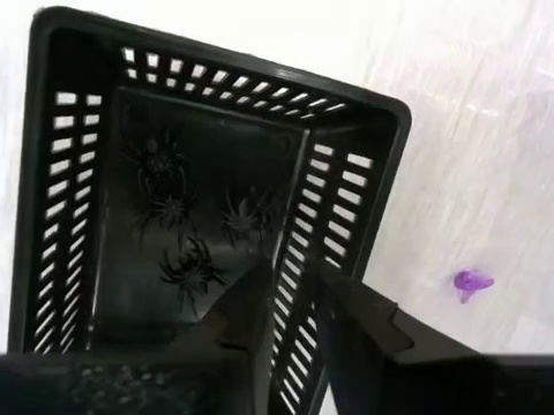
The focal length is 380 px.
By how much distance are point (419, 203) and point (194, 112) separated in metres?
0.13

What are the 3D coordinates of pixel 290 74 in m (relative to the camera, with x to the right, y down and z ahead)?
(0.004, -0.040, 0.112)

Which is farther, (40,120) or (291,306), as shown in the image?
(291,306)

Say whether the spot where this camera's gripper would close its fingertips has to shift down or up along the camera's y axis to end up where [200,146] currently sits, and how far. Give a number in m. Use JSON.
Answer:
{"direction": "up", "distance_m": 0.046}

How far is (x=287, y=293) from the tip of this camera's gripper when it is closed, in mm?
67

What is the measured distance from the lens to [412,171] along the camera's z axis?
0.20 meters

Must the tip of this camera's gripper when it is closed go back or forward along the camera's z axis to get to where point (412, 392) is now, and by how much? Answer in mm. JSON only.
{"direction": "back", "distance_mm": 59}

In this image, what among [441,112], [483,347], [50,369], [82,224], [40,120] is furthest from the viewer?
[483,347]

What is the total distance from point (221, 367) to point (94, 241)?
0.14 meters

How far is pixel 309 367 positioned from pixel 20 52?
167 mm

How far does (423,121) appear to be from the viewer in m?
0.19

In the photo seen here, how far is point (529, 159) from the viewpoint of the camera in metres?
0.22

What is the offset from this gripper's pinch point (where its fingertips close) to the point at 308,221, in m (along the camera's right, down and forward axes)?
(0.009, -0.014, 0.056)

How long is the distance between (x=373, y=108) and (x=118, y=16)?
4.03 inches

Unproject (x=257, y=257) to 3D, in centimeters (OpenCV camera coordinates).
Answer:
(-0.9, 2.4, 18.1)

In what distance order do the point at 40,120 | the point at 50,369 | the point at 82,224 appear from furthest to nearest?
the point at 82,224 > the point at 40,120 > the point at 50,369

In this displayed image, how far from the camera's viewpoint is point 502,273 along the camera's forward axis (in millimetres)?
237

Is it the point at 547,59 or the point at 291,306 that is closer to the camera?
the point at 291,306

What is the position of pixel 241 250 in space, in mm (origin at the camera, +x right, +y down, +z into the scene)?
(-17, 21, 177)

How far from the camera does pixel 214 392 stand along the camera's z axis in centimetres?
3.5

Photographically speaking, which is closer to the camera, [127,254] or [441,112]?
[127,254]

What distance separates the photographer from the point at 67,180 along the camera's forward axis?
4.70 inches

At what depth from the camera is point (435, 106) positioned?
190 mm

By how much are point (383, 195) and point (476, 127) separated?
0.10 metres

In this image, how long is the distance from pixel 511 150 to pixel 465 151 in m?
0.03

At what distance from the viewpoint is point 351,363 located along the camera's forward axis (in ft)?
0.24

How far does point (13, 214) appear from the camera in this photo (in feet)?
0.49
